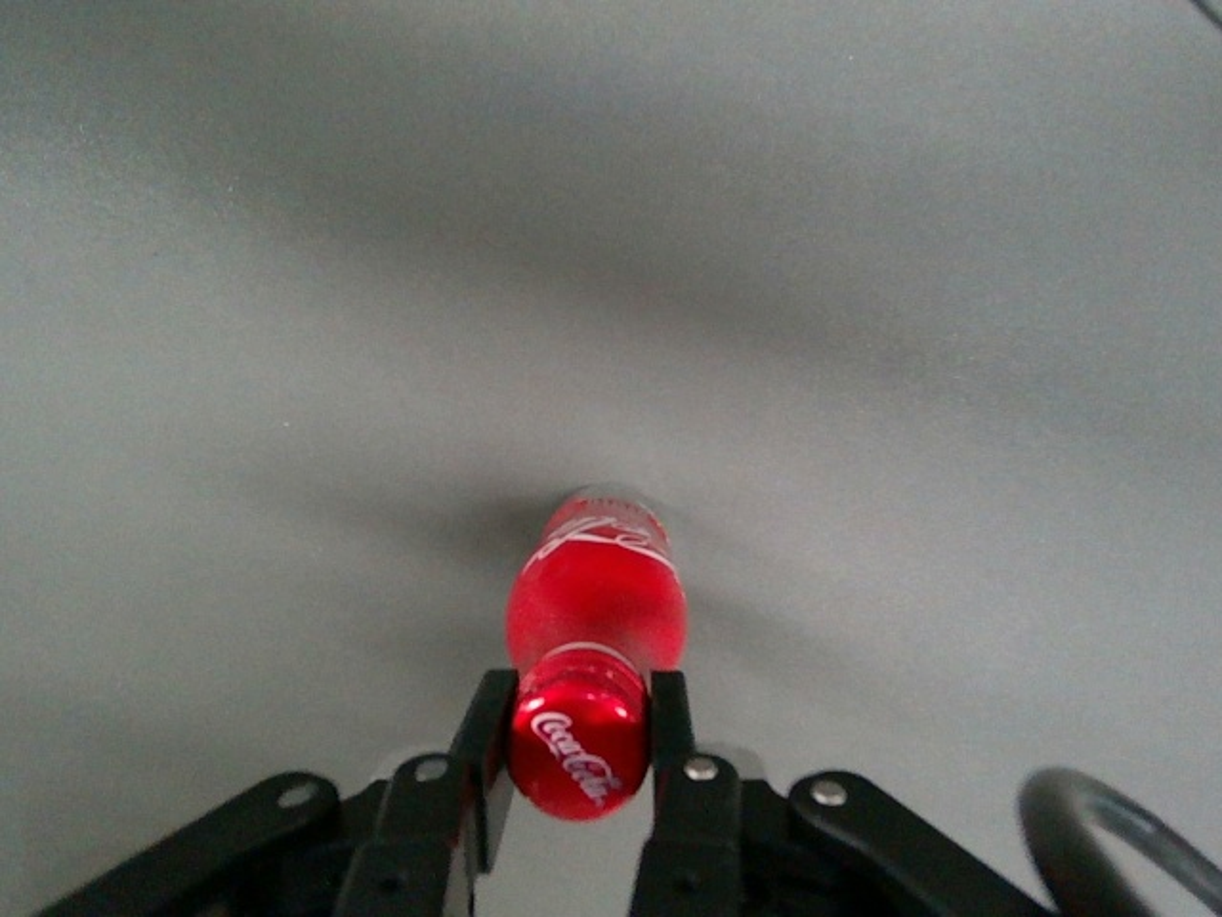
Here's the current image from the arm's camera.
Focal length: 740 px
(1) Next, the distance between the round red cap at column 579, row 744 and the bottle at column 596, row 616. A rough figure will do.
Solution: 5 centimetres
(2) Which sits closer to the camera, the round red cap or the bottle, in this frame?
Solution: The round red cap
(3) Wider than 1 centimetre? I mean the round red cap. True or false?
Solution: True
